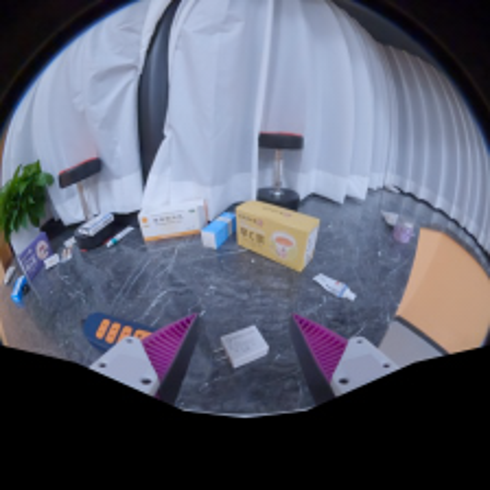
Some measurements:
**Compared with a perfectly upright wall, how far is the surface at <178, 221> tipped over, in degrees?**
6

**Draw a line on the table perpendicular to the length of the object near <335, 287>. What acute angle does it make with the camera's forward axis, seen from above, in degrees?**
53

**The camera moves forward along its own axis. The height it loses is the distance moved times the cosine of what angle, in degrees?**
57

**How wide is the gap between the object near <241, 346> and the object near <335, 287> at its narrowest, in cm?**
17.2

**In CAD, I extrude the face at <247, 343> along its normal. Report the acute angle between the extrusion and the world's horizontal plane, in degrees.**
89

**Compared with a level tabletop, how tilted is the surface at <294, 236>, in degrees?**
87

